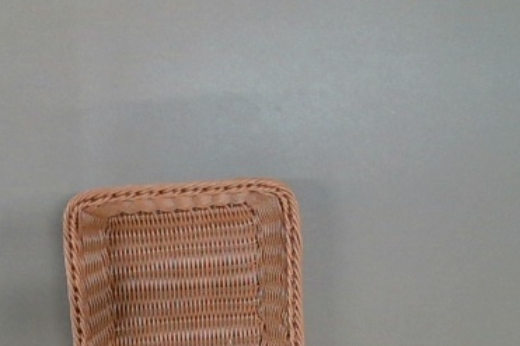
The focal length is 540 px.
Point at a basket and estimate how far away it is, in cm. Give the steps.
Location: (184, 271)
Edges: (74, 344), (301, 330)
Size in the image = sqrt((301 - 74)^2 + (344 - 330)^2) = 227 px
True size: about 23.7 cm
Depth = focal length * true size / size in the image = 540 * 23.7 / 227 = 56.4 cm
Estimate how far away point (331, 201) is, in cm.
62.3
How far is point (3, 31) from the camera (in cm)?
60.1
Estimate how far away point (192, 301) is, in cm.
62.6
